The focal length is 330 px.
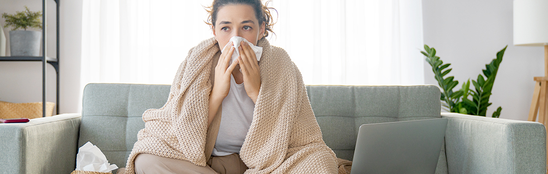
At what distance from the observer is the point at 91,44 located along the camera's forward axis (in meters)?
2.22

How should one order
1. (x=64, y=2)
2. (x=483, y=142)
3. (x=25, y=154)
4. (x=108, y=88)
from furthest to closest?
(x=64, y=2), (x=108, y=88), (x=483, y=142), (x=25, y=154)

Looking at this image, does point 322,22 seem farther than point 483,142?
Yes

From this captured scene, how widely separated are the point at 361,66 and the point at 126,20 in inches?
67.0

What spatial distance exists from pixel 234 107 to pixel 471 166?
3.14 feet

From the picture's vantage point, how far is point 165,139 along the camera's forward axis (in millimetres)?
1104

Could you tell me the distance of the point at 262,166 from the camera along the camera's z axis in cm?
110

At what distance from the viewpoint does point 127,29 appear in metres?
2.25

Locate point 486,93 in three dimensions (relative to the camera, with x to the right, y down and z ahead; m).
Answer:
(1.46, 0.04, 2.24)

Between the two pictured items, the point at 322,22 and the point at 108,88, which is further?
the point at 322,22

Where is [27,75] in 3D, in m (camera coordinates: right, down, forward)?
(-1.69, -0.08, 2.23)

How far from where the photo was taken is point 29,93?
223cm

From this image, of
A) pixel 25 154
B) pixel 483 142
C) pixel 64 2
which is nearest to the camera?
pixel 25 154

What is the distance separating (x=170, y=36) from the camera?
2287 millimetres

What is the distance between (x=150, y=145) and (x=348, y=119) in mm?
890

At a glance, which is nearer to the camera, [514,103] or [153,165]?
[153,165]

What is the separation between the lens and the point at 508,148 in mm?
1100

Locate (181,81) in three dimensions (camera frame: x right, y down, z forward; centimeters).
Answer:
(-34, -2, 121)

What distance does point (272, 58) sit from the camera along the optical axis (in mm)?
1295

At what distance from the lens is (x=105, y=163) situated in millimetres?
1239

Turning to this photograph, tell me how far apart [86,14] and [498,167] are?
8.06ft

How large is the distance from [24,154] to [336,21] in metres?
1.96

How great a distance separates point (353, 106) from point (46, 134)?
4.11 feet
